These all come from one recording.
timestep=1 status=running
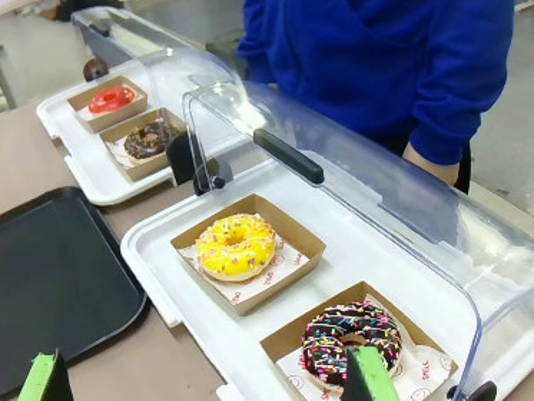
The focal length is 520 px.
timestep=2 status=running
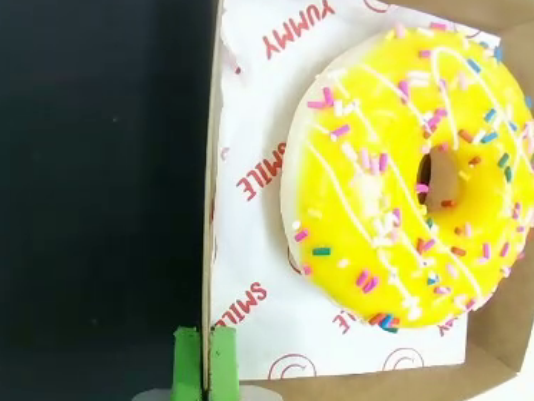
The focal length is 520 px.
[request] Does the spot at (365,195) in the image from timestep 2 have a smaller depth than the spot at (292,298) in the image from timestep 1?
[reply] yes
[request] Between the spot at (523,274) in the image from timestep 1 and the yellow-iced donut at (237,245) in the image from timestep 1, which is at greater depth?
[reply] yellow-iced donut at (237,245) in the image from timestep 1
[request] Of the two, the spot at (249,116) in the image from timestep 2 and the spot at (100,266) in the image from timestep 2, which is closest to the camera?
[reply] spot at (249,116) in the image from timestep 2
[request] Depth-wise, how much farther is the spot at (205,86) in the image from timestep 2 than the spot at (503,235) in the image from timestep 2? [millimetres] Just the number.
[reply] 39
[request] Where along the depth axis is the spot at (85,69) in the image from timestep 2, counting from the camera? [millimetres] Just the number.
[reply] 160
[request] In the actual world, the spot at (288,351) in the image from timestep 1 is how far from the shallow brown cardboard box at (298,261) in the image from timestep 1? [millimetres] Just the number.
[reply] 124
